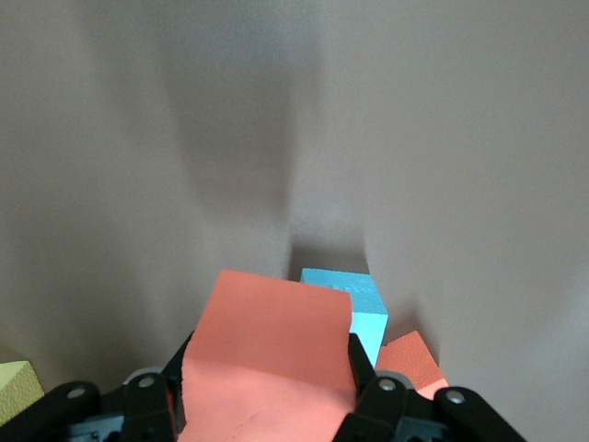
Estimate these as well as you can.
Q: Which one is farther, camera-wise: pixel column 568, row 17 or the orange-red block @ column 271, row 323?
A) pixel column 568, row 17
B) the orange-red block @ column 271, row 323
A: A)
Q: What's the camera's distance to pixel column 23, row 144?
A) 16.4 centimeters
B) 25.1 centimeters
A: B)
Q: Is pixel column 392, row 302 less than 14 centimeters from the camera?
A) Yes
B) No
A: B)
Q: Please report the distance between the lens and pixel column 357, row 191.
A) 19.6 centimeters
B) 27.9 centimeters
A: B)
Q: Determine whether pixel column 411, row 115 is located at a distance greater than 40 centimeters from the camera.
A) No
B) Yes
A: A)
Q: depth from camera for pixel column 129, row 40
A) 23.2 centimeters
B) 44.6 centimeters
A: A)
